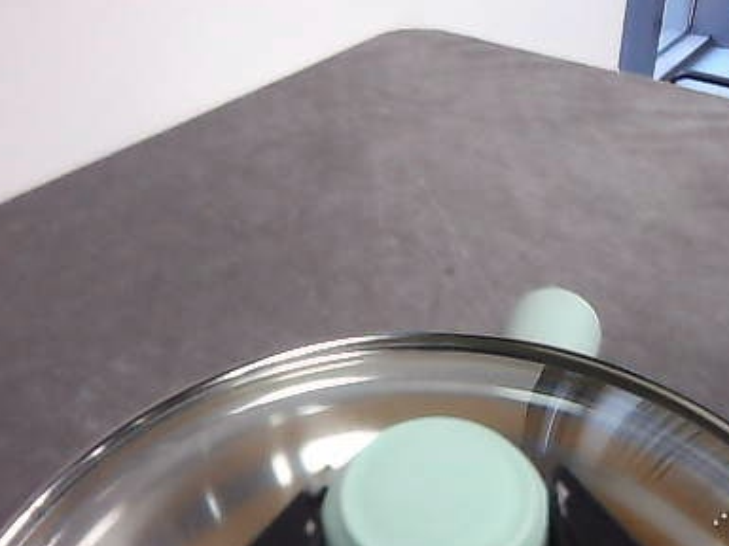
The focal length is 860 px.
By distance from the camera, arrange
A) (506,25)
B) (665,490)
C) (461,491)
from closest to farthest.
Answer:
(461,491)
(665,490)
(506,25)

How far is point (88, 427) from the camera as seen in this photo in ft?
1.367

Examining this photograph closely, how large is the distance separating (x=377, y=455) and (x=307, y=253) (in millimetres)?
430

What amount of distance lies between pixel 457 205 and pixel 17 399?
0.299m

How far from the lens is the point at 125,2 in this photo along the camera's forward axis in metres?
0.634

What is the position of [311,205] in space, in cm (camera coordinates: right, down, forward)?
(-3.6, -4.6, 59.5)

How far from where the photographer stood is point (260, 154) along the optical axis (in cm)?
66.2

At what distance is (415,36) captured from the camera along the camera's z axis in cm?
88.6

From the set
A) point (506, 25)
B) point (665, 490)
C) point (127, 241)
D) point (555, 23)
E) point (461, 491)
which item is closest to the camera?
point (461, 491)

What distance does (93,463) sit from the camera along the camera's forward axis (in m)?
0.169

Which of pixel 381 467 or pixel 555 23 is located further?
pixel 555 23

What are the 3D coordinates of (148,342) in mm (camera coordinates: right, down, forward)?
(-115, 37, 472)

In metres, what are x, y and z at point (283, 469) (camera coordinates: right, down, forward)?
(-0.017, 0.040, 0.177)

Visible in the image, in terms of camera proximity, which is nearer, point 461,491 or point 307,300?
point 461,491

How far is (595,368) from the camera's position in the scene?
183mm

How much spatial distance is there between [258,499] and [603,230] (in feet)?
1.417

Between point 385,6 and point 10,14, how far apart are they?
1.329ft

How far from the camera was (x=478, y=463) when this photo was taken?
0.376ft

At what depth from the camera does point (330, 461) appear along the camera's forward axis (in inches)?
7.06

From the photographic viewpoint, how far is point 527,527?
0.105 meters

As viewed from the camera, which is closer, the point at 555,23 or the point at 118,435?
the point at 118,435

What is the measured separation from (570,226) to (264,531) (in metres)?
0.488

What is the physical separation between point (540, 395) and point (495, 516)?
0.080 meters
